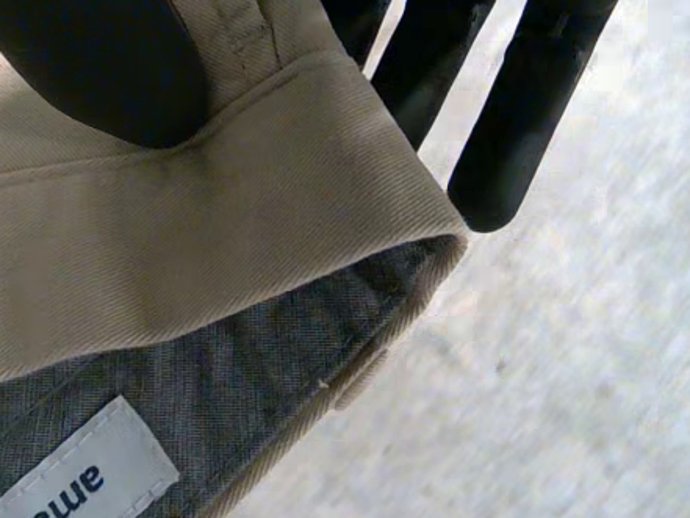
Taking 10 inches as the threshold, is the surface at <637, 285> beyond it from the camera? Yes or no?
yes
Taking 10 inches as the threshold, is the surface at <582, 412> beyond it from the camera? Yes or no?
yes
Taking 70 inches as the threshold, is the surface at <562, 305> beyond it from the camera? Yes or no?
no
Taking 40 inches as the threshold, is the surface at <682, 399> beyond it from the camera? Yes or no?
no
